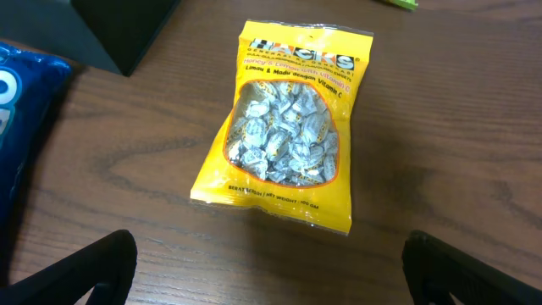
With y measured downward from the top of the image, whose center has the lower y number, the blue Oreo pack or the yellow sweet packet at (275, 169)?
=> the blue Oreo pack
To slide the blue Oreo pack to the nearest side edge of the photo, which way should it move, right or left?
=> left
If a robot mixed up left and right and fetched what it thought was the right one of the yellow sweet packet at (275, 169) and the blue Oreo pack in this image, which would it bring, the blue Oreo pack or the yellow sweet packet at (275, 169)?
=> the blue Oreo pack
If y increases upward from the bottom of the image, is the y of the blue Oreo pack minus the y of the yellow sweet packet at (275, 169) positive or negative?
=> positive
